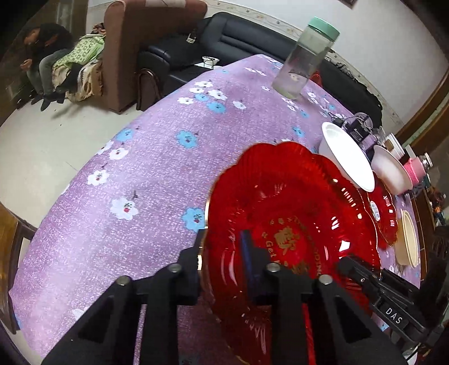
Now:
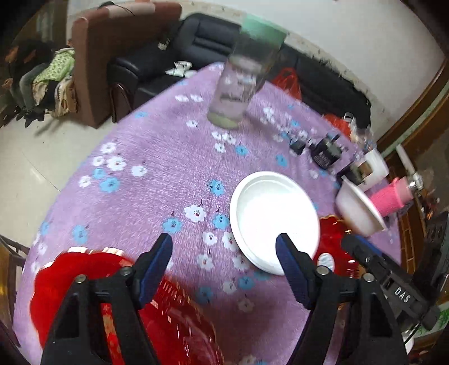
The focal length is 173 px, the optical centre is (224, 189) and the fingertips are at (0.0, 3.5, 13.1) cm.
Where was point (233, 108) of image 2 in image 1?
[298, 82]
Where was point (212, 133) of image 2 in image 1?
[281, 98]
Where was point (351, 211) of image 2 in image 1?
[386, 169]
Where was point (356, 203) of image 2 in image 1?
[390, 162]
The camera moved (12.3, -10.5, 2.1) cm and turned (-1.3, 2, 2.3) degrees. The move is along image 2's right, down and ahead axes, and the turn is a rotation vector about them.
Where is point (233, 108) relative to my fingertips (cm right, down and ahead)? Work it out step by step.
Match in image 1: (298, 82)
Lens distortion: too large to triangulate
Depth by eye ≈ 27.2 cm
Right of the camera ≈ 1.5 cm
Down from the camera ≈ -13.8 cm
Offset = (right, down, depth) - fingertips = (1.5, -13.8, 27.2) - (0.0, 3.5, 13.1) = (1.5, -17.3, 14.1) cm
Between the fingers? no
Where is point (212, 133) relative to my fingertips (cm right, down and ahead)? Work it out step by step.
Match in image 1: (281, 98)
Lens distortion: too large to triangulate
Depth by eye ≈ 28.9 cm
Right of the camera ≈ -2.1 cm
Down from the camera ≈ -9.7 cm
Offset = (right, down, depth) - fingertips = (-2.1, -9.7, 28.9) - (0.0, 3.5, 13.1) = (-2.1, -13.2, 15.8) cm
Between the fingers? no
